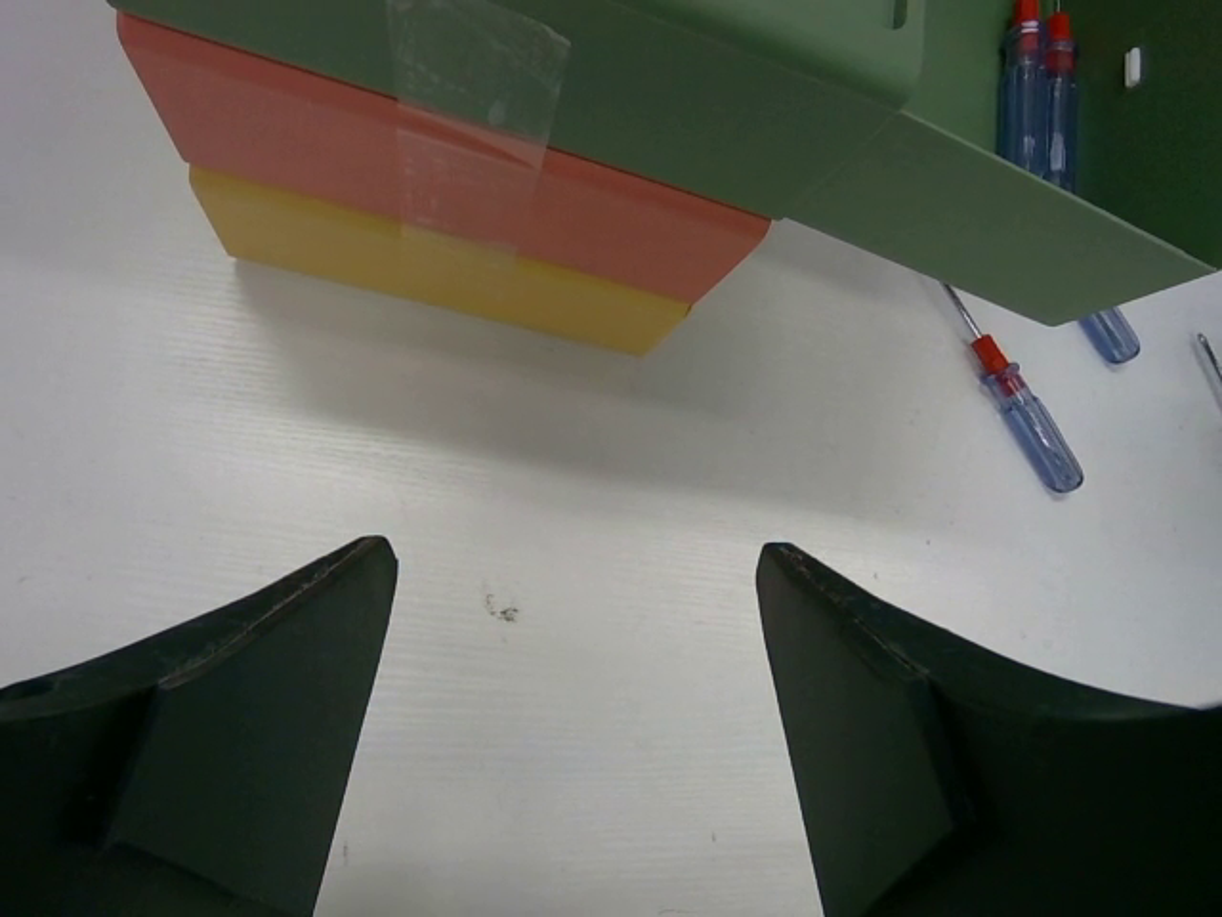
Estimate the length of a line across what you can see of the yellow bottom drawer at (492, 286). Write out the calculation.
Physical span ≈ 19.1 cm
Edges: (204, 209), (667, 333)
Span in pixels = √((667 − 204)² + (333 − 209)²) = 479 px
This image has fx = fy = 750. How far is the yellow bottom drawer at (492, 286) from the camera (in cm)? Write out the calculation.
Depth = focal length × physical span / span in pixels = 750 × 19.1 / 479 = 29.9 cm
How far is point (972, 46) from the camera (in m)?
0.279
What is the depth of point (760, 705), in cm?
36.1
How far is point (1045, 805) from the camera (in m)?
0.056
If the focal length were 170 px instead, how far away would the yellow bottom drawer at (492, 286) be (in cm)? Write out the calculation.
Depth = focal length × physical span / span in pixels = 170 × 19.1 / 479 = 6.8 cm
